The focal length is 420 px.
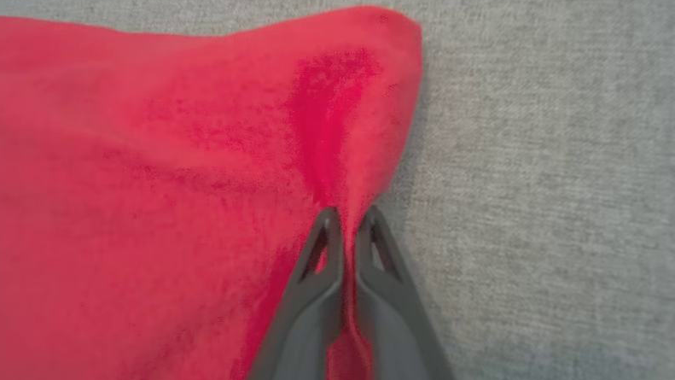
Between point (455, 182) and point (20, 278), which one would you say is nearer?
point (455, 182)

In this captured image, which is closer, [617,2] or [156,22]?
[617,2]

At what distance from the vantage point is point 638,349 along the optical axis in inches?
3.51

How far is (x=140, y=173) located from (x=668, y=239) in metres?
0.14

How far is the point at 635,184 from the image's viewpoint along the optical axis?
0.10m

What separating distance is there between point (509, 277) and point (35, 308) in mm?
142

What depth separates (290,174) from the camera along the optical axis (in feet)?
0.39

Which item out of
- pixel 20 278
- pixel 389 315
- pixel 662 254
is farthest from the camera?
pixel 20 278

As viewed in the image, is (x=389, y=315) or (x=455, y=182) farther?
(x=455, y=182)

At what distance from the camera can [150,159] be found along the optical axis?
0.420 ft

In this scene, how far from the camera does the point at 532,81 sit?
111mm

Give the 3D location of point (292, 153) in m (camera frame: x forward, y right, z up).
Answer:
(0.119, -0.013, 0.010)

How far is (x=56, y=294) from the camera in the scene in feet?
0.43

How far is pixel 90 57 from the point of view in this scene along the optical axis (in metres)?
0.15

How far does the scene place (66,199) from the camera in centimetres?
13.6

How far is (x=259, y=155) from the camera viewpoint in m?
0.12

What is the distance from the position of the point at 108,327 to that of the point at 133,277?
1.6cm

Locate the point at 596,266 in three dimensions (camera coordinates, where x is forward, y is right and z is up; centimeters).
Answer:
(9.6, 5.9, -1.8)

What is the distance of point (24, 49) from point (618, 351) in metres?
0.21

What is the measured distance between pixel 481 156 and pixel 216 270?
0.259 feet

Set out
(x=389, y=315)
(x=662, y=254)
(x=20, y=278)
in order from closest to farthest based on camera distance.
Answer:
(x=389, y=315) < (x=662, y=254) < (x=20, y=278)

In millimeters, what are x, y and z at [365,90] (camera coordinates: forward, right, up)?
(113, 8, 27)

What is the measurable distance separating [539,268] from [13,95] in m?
0.18
